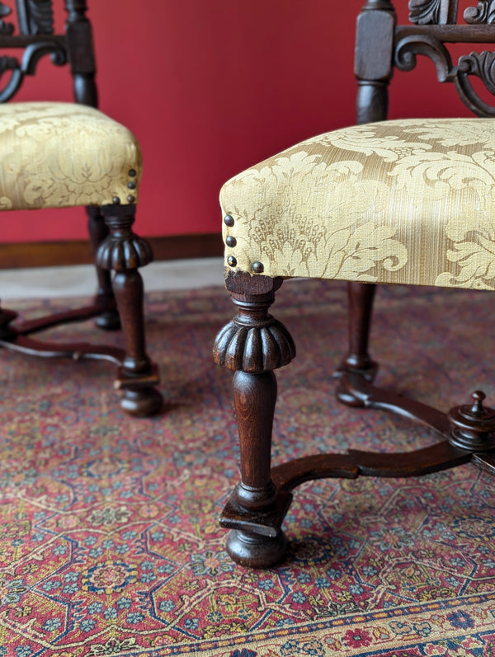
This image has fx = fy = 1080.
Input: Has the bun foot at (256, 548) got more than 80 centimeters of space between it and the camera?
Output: Yes
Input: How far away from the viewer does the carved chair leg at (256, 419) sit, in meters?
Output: 1.35 meters
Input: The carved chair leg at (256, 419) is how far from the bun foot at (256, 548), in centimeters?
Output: 18 centimeters
